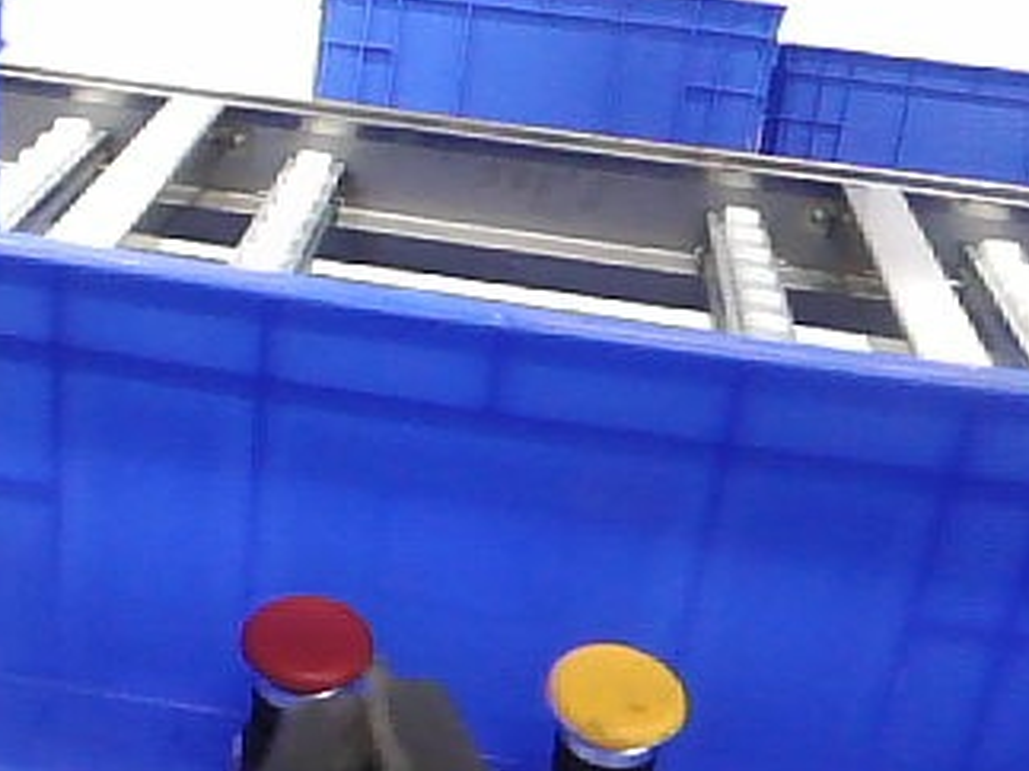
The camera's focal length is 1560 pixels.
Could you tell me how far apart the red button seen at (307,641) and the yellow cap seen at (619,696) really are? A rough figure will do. 87 mm
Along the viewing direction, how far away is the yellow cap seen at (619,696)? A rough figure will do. 422 mm
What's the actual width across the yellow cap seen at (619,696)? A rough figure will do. 37 mm
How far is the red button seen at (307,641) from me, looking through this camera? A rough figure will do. 434 mm
